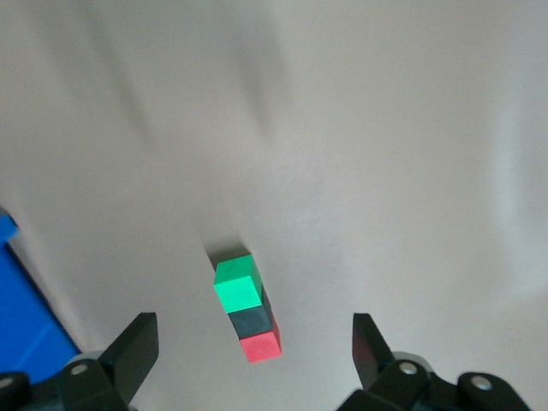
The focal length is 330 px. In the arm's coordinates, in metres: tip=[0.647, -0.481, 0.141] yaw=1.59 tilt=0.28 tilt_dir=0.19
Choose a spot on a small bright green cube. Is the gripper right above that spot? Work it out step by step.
Small bright green cube: at (238, 284)
Spot straight below the gripper: (256, 219)
Offset right in the picture ≈ -0.017 m
Offset up in the picture ≈ -0.035 m
Picture right, in the arm's axes = (cos(yaw), sin(yaw)) = (cos(1.59), sin(1.59)) = (-0.019, 1.000)
Picture up, in the arm's axes = (-sin(yaw), cos(yaw)) = (-1.000, -0.019)
Move = offset right × picture right + offset up × picture up = -0.017 × (-0.019, 1.000) + (-0.035) × (-1.000, -0.019) = (0.035, -0.016) m
Target = tip + move = (0.647, -0.481) + (0.035, -0.016) = (0.682, -0.497) m
Distance to move = √(0.035² + (-0.016)²) = 0.038 m
Lined up (within 0.02 m)? 0.038 ≥ 0.02, so no
